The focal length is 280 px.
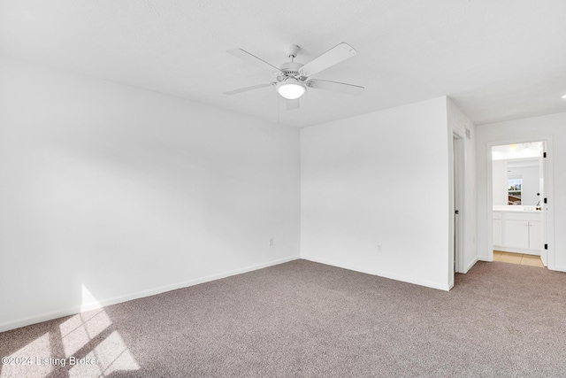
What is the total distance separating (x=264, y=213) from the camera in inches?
183

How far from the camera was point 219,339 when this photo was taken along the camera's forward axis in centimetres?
234

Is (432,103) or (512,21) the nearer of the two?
(512,21)

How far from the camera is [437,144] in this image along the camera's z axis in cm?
360

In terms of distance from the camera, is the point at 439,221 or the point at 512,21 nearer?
the point at 512,21

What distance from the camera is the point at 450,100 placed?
3623mm

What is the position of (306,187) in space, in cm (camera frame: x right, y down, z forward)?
(44, -3, 520)

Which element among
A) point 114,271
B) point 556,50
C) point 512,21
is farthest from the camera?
point 114,271

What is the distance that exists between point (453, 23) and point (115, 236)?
3.70m

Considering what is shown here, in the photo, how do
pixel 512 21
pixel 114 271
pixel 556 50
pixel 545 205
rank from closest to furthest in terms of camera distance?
1. pixel 512 21
2. pixel 556 50
3. pixel 114 271
4. pixel 545 205

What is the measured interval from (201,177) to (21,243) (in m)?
1.92

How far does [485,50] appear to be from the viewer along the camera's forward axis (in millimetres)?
2350

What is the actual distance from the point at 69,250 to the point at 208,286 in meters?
1.60

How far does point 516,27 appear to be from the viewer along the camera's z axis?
79.4 inches

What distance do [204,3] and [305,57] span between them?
967mm

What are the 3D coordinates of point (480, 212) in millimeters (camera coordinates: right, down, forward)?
(3587, 433, 5047)

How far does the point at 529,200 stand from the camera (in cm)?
623

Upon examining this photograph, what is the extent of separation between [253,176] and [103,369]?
3048mm

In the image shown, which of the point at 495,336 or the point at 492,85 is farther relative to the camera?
the point at 492,85

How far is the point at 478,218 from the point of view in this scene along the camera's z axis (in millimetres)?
5066

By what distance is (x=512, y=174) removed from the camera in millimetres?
6430

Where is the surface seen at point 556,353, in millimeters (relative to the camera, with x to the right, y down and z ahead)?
(2111, 1269, 2145)

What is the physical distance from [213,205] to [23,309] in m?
2.17
